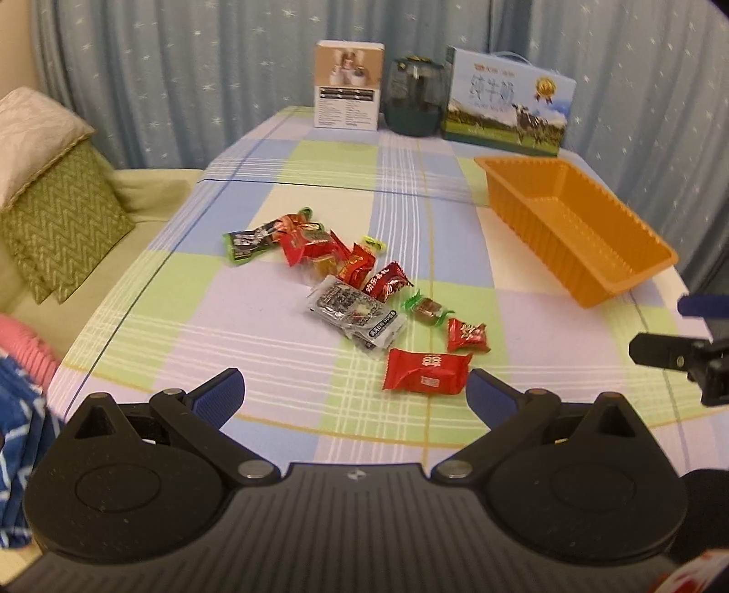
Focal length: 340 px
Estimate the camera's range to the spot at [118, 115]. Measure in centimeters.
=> ~88.1 centimeters.
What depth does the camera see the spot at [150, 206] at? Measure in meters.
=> ~0.950 meters.
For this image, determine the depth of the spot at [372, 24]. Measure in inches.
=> ~26.3 inches.
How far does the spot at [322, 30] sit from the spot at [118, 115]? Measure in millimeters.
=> ~796 millimeters.
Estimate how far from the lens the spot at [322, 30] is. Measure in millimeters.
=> ~679 millimeters.
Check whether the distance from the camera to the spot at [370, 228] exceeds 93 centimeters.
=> No.
